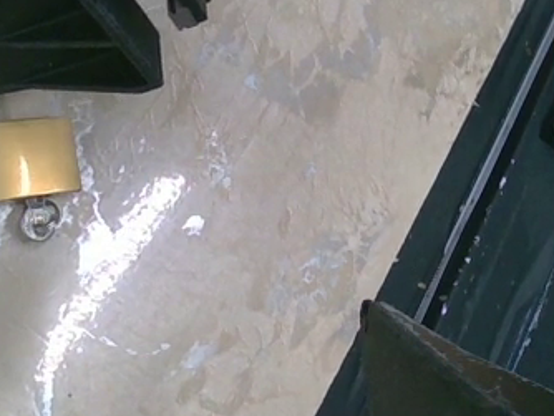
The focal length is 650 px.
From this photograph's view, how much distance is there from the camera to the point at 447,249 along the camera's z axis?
381mm

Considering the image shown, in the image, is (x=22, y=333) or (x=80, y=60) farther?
(x=22, y=333)

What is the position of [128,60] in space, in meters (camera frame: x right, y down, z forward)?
(-0.047, -0.047, 0.200)

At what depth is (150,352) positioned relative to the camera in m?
0.28

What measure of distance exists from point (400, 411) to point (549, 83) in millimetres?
366

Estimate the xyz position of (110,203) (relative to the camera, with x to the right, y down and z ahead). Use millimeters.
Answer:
(-72, -2, 275)

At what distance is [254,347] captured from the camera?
12.14 inches

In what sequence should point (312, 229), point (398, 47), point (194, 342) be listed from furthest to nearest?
point (398, 47) → point (312, 229) → point (194, 342)

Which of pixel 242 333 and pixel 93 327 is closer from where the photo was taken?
pixel 93 327

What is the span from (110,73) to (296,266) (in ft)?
0.50

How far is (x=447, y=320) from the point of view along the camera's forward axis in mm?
371

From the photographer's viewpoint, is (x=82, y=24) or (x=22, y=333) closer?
(x=82, y=24)

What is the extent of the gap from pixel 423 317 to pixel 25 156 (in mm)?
232

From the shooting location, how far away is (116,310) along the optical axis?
27.3 centimetres

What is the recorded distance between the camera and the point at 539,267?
0.41 meters

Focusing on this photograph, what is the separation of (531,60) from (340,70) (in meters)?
0.16

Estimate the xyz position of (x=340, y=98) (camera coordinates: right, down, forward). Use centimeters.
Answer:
(3.3, -5.8, 34.7)

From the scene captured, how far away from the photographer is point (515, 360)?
39.2 centimetres

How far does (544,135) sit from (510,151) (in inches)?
1.17

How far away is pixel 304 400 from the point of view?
1.053ft

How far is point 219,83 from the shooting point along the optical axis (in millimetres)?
308

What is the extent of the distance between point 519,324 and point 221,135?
0.714ft

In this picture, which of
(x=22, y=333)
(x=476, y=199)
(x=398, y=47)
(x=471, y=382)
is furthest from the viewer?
(x=476, y=199)
